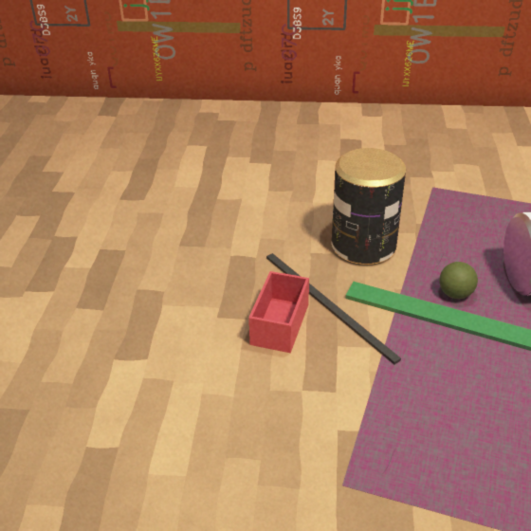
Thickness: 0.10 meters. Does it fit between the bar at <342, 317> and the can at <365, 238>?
no
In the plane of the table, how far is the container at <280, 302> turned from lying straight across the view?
approximately 73°
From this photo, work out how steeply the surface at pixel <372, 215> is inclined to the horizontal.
approximately 90°
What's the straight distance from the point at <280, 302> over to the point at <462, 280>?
approximately 0.19 meters
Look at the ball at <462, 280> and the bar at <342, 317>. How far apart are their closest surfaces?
approximately 0.10 meters
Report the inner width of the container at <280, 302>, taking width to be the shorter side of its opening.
approximately 0.04 meters
